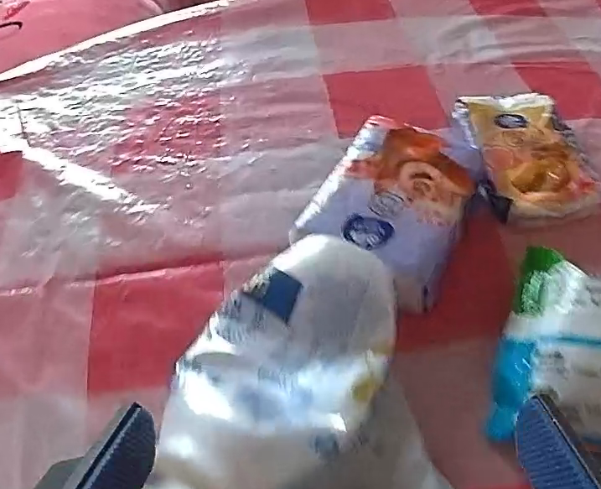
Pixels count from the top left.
Estimate how far from the lens point <7, 64> is. No need to be exact.
About 0.53 metres.
For point <513, 202> and point <349, 43>, whose distance to the camera is larger?
Point <349, 43>.
For this image, determine the depth of point <265, 133>. No need to be exact.
About 0.25 metres.
depth from camera for point <561, 381>
No need to be exact.
About 0.14 metres.
